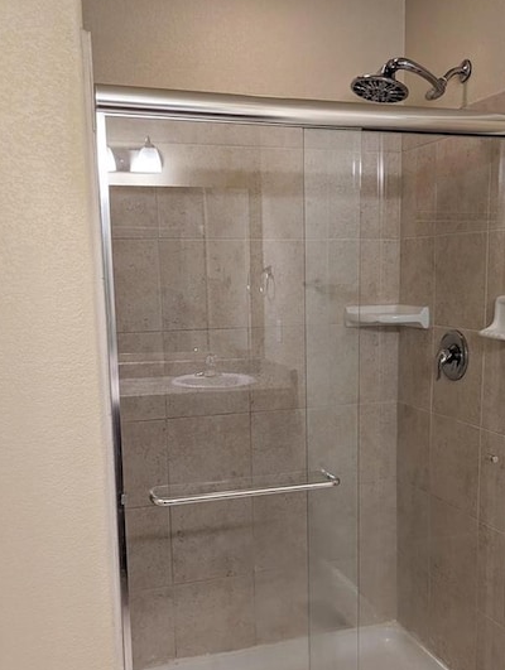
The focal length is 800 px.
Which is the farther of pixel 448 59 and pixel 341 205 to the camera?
pixel 448 59

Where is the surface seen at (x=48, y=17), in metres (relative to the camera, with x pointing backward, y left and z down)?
(-1.59, 0.38, -0.60)

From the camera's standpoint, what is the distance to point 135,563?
250 cm

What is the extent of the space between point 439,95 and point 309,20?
0.58 meters

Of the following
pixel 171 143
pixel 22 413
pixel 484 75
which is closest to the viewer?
pixel 22 413

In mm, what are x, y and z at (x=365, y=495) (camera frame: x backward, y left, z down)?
(-2237, -323, 459)

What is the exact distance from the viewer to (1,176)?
159 cm

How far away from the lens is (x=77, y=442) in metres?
1.68

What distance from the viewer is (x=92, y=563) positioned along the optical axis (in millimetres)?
1712

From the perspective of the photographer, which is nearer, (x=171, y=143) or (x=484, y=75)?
(x=171, y=143)

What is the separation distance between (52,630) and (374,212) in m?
1.28

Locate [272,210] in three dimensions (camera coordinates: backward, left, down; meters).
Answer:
(-2.10, -0.05, -0.32)

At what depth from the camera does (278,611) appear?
2.40 meters

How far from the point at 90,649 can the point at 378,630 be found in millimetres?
925

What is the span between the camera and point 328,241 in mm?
2077

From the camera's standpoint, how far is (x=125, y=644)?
1819 mm

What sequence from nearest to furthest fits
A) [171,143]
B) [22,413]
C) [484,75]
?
[22,413] < [171,143] < [484,75]

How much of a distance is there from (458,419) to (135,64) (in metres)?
1.49

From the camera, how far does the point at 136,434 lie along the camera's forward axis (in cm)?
218

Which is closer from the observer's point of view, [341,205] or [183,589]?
[341,205]

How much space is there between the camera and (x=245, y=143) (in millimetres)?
2063

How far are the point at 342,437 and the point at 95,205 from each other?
36.1 inches

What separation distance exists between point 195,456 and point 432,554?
764 mm
